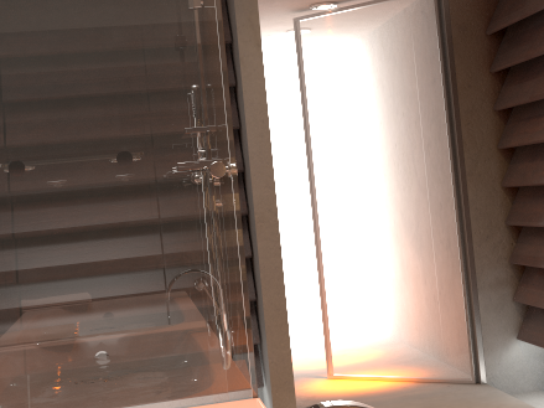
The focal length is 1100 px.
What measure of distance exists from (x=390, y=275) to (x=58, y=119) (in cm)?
307

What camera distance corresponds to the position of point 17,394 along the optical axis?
288cm

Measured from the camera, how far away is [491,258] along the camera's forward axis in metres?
5.35

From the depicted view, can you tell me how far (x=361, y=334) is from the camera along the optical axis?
5836 millimetres

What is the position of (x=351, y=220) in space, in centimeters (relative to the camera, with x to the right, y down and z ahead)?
(42, 9, 582)

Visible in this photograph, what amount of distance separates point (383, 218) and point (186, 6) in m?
2.92

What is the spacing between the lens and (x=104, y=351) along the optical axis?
9.55 ft

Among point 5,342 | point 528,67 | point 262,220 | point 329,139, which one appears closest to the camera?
point 5,342

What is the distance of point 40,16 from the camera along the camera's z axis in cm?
289

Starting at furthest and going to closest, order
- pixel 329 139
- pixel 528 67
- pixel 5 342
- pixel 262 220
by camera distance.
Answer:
pixel 329 139 > pixel 528 67 > pixel 262 220 > pixel 5 342

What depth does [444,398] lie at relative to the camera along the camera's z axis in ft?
16.8

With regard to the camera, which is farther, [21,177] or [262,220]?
[262,220]

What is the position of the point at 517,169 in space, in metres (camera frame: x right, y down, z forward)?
(1.18, -0.16, 5.20)

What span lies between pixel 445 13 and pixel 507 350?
1.69 meters

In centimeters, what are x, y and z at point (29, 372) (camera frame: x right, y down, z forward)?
(-61, 42, 289)

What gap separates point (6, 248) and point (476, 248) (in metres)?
2.97

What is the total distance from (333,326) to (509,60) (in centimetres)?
179

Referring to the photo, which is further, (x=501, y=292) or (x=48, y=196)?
(x=501, y=292)

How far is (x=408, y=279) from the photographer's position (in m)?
5.60

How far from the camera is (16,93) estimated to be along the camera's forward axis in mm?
2886

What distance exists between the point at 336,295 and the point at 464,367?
857 millimetres

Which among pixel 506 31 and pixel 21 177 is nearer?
pixel 21 177

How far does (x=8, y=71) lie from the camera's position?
2883 mm
